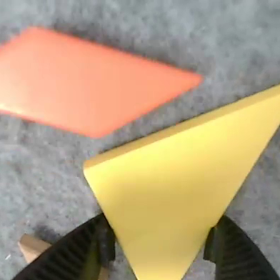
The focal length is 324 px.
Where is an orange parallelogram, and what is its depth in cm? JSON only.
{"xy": [69, 89], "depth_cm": 9.3}
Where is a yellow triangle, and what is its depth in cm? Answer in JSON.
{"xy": [179, 193], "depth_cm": 10.9}
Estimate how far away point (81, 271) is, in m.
0.094
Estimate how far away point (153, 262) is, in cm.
12.2
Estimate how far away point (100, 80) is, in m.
0.092
